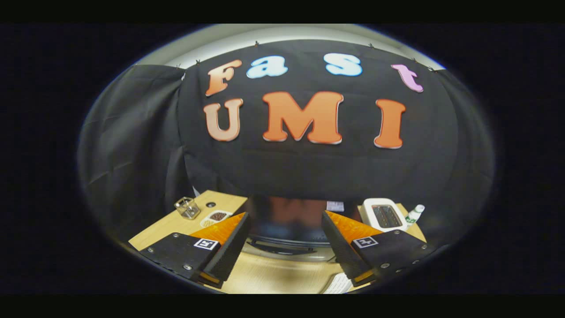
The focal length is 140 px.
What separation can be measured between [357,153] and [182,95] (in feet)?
4.518

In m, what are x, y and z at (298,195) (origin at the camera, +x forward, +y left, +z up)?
(0.757, -0.063, -0.188)

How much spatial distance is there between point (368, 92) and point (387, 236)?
2.402ft

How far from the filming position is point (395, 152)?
559 millimetres

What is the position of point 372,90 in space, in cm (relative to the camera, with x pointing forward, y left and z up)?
(53.0, -42.8, 42.3)

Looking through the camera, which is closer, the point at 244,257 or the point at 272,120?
the point at 244,257

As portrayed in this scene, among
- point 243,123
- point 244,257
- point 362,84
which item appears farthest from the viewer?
point 243,123

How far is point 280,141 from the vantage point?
707 mm

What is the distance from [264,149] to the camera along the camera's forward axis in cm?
74.3

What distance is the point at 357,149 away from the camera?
2.008 ft

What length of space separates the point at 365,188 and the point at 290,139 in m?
0.471

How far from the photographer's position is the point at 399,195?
0.595 meters

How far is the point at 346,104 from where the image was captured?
58.0 centimetres

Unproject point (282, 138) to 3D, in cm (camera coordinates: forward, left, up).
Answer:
(69.9, 1.8, 15.1)

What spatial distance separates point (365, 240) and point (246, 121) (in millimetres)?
787

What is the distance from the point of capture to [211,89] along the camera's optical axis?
2.489 feet

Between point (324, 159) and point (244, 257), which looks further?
point (324, 159)

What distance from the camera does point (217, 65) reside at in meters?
0.697

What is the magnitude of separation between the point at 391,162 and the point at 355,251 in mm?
689

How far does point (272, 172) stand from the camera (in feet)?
2.509

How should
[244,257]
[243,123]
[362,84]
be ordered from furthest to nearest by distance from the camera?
1. [243,123]
2. [362,84]
3. [244,257]

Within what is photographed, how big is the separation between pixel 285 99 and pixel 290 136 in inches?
8.53
